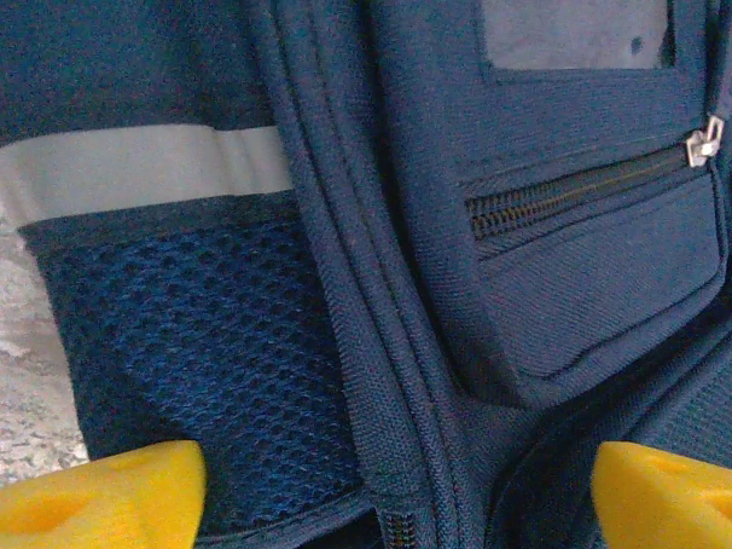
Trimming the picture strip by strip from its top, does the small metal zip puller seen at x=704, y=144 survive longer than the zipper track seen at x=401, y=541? no
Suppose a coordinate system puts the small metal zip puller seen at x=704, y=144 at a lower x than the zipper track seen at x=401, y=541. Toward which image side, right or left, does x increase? left
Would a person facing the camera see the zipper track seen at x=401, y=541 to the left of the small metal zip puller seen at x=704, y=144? no
